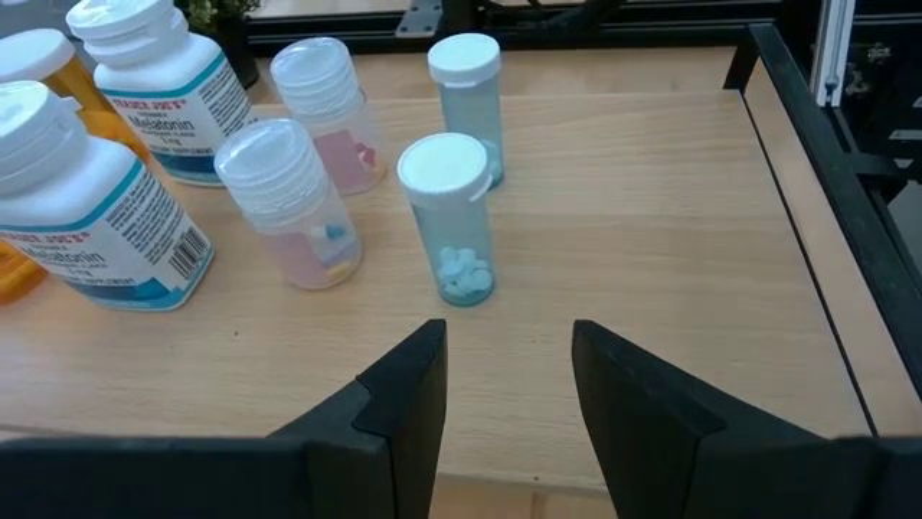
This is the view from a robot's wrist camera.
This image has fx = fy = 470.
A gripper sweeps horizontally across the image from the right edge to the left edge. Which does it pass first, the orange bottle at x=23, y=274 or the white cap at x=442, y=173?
the white cap
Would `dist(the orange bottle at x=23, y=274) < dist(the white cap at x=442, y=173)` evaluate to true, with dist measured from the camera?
no
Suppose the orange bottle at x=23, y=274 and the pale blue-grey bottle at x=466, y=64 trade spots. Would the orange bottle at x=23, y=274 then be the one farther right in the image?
yes
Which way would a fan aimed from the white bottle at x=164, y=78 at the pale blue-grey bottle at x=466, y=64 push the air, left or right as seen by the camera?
right
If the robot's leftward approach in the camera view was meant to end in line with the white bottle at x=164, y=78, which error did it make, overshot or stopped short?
stopped short
